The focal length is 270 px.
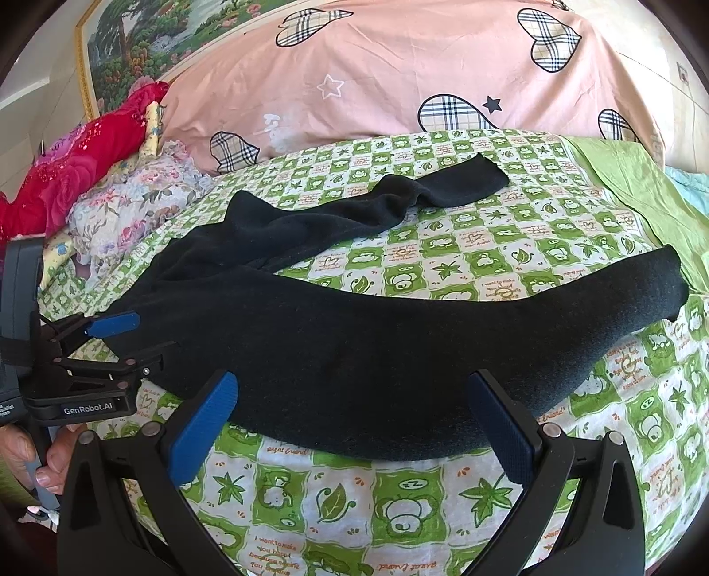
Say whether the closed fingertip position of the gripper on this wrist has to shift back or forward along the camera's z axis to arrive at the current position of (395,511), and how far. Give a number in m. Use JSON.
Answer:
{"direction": "back", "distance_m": 0.023}

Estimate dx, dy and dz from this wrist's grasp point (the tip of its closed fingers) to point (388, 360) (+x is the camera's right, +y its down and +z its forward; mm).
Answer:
(24, 9, 51)

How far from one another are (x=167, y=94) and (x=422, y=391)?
1.01 metres

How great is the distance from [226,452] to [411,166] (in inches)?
19.38

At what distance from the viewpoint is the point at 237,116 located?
0.54 metres

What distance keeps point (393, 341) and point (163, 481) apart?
167 millimetres

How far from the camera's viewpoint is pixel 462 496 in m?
0.10

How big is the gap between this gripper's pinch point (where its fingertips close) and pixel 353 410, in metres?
0.05

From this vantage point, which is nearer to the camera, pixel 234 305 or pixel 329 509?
pixel 329 509

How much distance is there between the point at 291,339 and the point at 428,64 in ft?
2.00

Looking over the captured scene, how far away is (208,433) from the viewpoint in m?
0.07

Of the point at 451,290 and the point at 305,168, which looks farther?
the point at 305,168

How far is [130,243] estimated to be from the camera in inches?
19.67

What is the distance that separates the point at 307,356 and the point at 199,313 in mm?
151

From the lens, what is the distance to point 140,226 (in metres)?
0.52

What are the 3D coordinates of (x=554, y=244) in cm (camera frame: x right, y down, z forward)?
(21.0, -5.0, 22.3)

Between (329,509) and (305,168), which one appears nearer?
(329,509)

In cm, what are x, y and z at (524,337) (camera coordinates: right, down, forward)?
(11.0, 2.9, 14.7)

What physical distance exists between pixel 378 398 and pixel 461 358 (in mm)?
58

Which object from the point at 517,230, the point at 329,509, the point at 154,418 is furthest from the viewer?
the point at 517,230

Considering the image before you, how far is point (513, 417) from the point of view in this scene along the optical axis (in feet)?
0.23

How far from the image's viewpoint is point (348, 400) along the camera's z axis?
166 mm

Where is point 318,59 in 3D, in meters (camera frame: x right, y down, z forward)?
(-0.073, -0.513, 0.433)

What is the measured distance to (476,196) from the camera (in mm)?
339

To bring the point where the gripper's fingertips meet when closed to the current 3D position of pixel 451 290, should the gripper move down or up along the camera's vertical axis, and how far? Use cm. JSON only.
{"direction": "up", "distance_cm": 3.8}

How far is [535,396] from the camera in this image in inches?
4.63

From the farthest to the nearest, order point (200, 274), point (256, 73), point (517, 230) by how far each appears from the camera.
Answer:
1. point (256, 73)
2. point (200, 274)
3. point (517, 230)
